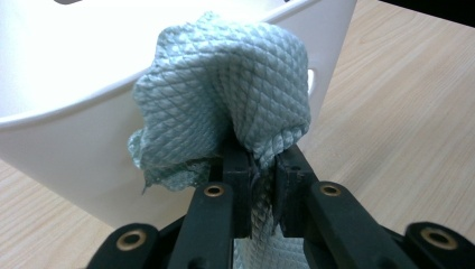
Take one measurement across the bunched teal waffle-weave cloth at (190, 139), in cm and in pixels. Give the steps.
Actual span ~ 6.0 cm
Edge pixels: (130, 138), (296, 142)
Apparent span = sqrt((296 - 130)**2 + (142 - 138)**2) = 166 px
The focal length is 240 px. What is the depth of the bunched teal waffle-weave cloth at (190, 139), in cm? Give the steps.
Distance = focal length * actual span / apparent span = 240 * 6.0 / 166 = 8.7 cm
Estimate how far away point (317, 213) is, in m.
0.063
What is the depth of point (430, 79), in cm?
27.4
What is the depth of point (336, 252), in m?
0.052
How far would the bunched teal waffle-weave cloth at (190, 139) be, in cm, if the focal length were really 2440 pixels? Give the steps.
Distance = focal length * actual span / apparent span = 2440 * 6.0 / 166 = 88.2 cm
